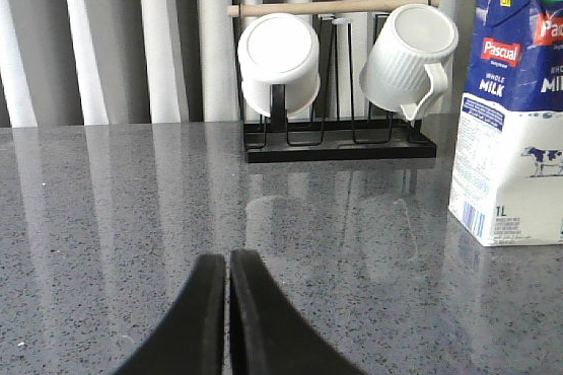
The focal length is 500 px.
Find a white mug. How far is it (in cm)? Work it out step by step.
Pixel: (404, 77)
Edge pixels: (390, 110), (436, 9)
Size in pixels = √((436 - 390)² + (110 - 9)²) = 111 px
True size ≈ 11.8 cm
Depth = focal length × true size / size in pixels = 500 × 11.8 / 111 = 53.2 cm
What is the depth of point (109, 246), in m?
0.417
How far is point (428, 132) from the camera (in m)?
0.686
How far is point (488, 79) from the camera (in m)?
0.388
